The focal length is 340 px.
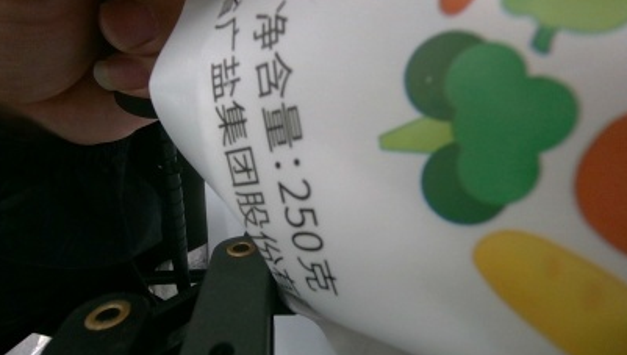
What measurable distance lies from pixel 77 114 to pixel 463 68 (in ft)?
0.416

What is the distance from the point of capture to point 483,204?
5.1cm

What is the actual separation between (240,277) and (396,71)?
59 millimetres

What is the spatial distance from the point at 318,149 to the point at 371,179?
11mm

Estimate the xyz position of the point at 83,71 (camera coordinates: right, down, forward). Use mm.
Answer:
(-74, -34, 109)

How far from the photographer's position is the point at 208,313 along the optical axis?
0.072 m

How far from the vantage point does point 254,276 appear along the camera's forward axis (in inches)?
3.27

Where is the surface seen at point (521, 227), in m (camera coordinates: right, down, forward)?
(0.031, 0.007, 0.049)

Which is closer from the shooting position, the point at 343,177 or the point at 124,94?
the point at 343,177

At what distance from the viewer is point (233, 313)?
0.238 ft

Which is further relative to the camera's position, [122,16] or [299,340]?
[299,340]

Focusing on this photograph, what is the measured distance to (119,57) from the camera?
0.346ft

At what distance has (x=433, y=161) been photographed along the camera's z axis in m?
0.053

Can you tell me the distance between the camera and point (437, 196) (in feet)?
0.178

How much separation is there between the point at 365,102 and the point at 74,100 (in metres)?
0.109

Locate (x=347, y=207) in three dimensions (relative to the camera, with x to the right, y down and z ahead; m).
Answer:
(0.006, 0.005, 0.063)

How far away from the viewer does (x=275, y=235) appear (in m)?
0.074

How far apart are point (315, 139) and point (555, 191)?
1.51 inches

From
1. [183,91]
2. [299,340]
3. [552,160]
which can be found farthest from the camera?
[299,340]

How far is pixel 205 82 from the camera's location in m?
0.074

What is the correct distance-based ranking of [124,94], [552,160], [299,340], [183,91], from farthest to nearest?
[299,340], [124,94], [183,91], [552,160]
